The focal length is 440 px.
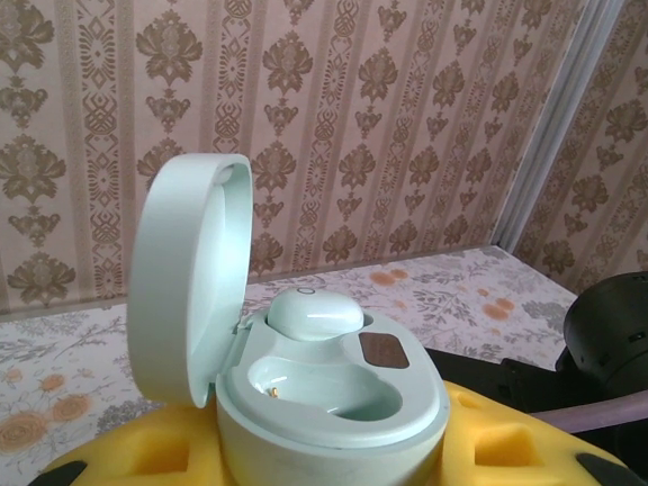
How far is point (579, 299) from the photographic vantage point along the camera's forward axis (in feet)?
0.662

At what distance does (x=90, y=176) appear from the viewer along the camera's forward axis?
0.487 m

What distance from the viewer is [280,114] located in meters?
0.569

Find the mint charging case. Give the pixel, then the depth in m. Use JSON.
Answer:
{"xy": [327, 426], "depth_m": 0.059}

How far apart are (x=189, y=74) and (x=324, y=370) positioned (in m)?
0.487

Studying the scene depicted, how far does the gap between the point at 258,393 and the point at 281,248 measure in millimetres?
613

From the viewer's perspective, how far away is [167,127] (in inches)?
19.86

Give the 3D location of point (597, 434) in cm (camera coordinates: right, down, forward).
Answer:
(11.0, 7.7, 17.4)

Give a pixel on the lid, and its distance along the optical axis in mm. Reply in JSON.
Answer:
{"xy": [182, 281], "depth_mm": 52}

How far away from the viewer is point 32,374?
1.375ft

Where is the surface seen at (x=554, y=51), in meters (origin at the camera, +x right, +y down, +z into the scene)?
(0.406, -0.338, 0.773)

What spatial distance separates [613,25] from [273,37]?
0.618 meters

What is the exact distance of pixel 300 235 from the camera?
68.3 cm

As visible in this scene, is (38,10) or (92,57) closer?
(38,10)

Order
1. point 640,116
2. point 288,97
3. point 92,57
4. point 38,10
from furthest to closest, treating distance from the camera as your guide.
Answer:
point 640,116 > point 288,97 > point 92,57 > point 38,10

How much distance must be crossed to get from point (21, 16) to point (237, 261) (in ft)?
1.444

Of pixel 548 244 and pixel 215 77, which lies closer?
pixel 215 77

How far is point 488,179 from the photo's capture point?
0.858 metres

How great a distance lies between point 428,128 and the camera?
71.1cm
